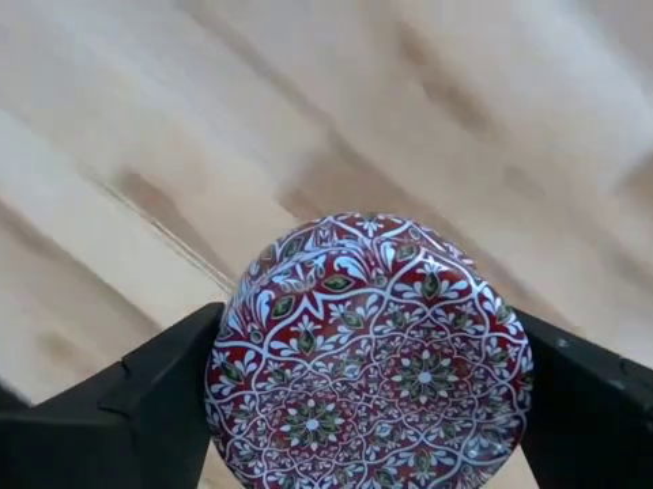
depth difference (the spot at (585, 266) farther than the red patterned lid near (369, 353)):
78 millimetres
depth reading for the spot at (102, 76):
177 millimetres
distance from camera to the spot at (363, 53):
158 millimetres
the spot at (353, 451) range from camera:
86 millimetres
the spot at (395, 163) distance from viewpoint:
163 millimetres
